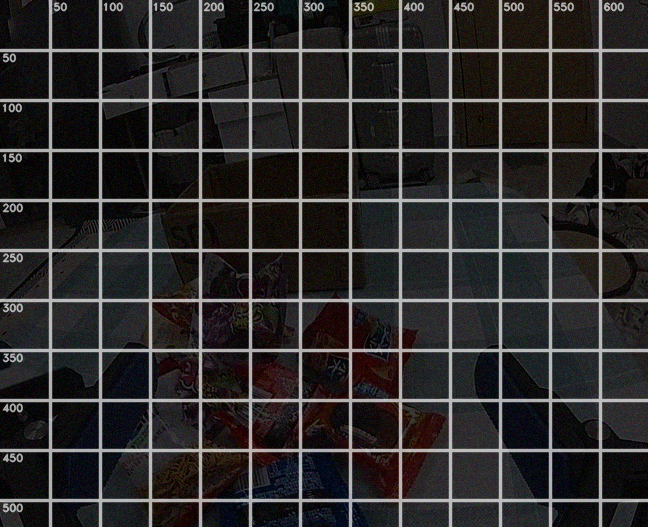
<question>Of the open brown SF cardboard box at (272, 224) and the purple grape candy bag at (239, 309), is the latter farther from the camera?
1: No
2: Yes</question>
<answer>1</answer>
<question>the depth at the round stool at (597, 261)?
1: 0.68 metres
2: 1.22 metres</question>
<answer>1</answer>
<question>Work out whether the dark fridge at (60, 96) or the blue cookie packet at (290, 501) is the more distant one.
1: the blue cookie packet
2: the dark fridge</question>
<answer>2</answer>
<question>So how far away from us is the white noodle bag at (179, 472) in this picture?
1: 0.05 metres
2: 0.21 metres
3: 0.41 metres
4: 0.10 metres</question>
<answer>2</answer>
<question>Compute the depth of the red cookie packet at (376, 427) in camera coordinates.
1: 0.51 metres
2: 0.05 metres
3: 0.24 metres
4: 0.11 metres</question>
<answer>3</answer>
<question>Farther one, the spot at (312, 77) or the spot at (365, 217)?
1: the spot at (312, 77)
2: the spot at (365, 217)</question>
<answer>1</answer>
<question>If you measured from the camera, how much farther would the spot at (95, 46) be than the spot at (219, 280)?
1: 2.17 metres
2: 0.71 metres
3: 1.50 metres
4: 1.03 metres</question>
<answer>3</answer>
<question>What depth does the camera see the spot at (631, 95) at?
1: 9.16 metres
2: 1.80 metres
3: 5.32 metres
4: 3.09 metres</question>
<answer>2</answer>
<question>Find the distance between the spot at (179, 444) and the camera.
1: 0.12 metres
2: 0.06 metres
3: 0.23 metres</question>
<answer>3</answer>
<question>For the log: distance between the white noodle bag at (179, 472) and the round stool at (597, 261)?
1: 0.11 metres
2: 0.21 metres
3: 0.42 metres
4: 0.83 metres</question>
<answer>4</answer>
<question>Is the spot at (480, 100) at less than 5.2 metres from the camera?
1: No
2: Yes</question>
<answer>2</answer>
